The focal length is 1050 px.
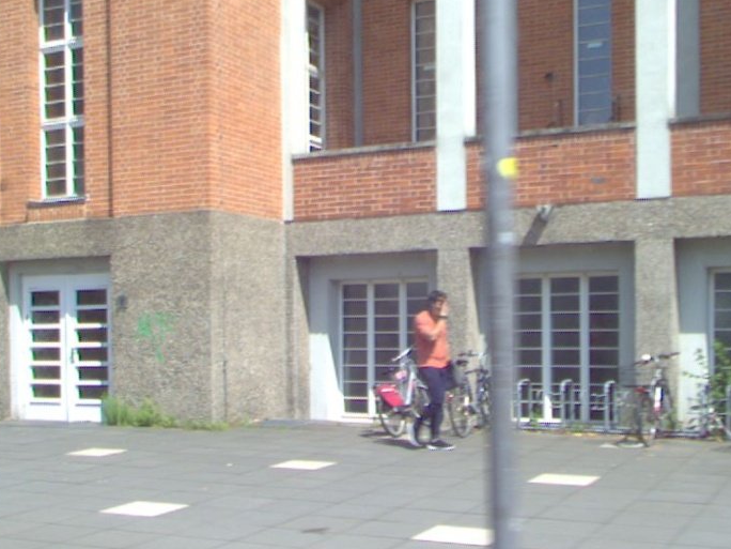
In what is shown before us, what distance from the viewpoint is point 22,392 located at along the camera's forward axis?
1715 centimetres

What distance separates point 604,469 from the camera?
11.0 meters

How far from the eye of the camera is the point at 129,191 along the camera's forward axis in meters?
15.9

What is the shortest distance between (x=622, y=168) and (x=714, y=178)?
1236 mm

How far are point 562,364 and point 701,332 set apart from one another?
210 centimetres

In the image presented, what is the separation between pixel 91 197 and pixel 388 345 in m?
6.86

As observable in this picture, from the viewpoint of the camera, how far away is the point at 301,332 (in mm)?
17104

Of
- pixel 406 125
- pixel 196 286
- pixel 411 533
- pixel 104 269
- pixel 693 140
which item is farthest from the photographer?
pixel 406 125

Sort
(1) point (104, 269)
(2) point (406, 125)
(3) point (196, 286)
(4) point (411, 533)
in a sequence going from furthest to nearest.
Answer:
(2) point (406, 125), (1) point (104, 269), (3) point (196, 286), (4) point (411, 533)

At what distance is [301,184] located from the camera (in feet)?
55.7

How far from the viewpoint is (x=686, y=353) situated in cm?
1466

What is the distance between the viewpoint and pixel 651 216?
572 inches

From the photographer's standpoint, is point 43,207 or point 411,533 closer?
point 411,533

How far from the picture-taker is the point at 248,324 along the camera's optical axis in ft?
52.5

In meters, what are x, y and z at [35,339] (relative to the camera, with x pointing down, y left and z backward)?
(1.03, 5.45, -17.19)

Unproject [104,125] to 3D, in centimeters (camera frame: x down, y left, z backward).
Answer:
(-221, 407, -1640)

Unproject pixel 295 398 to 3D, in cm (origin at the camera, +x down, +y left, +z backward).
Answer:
(194, 114, -1691)

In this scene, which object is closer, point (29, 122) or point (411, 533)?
point (411, 533)

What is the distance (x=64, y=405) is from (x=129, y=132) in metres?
4.37

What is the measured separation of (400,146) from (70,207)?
19.5 feet

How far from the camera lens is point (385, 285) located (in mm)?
17235

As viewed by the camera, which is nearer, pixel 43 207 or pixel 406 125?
pixel 43 207

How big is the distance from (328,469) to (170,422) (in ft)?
15.3
